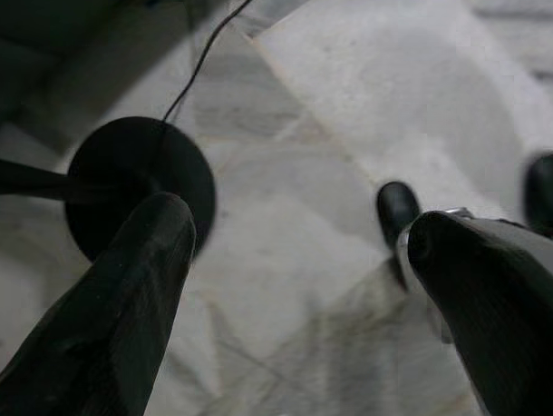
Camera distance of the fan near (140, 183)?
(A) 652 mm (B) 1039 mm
A
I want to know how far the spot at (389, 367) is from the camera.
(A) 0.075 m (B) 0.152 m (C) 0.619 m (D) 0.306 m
C
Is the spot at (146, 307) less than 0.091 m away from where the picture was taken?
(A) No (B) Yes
B
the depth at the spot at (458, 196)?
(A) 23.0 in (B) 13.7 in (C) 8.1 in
A
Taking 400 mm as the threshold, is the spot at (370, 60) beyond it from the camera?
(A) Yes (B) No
A
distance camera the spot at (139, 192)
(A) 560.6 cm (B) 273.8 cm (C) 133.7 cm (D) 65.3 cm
D
